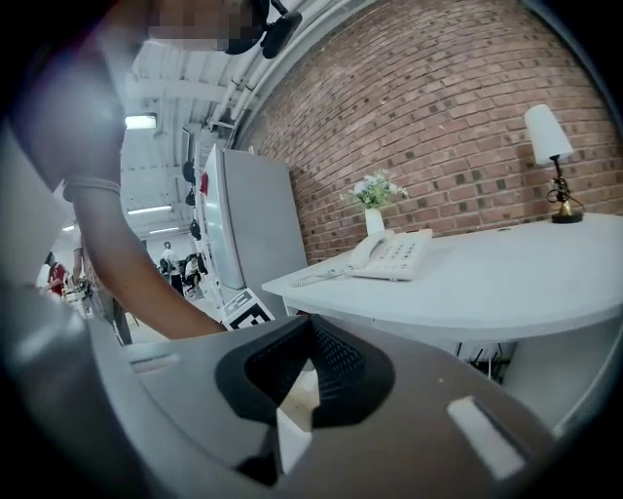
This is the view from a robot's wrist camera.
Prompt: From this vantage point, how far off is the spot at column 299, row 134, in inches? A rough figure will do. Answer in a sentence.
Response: Seen from the camera, the spot at column 299, row 134 lies at a depth of 39 inches.

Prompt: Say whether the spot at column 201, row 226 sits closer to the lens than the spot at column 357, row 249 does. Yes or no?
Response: No.

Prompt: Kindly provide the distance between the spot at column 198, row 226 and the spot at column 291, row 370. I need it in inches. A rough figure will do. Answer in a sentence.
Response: The 3D distance between the spot at column 198, row 226 and the spot at column 291, row 370 comes to 81 inches.

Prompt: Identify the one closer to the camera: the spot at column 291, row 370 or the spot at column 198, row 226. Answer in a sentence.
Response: Between the spot at column 291, row 370 and the spot at column 198, row 226, the one closer to the camera is the spot at column 291, row 370.

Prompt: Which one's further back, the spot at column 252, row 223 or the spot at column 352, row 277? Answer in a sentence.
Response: Comparing how far the spot at column 252, row 223 and the spot at column 352, row 277 are from the camera, the farther is the spot at column 252, row 223.

